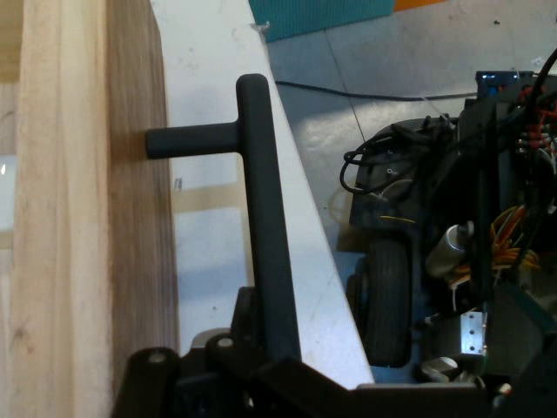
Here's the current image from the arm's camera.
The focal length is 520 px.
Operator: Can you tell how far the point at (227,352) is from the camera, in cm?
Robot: Roughly 12.5 centimetres.
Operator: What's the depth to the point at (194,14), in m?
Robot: Its depth is about 0.330 metres.
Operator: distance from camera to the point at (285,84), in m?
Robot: 0.949 metres.
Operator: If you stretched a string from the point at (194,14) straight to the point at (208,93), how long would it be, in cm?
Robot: 5.8 centimetres
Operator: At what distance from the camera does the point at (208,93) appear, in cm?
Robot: Approximately 31.1 centimetres.
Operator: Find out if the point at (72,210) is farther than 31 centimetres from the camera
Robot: No
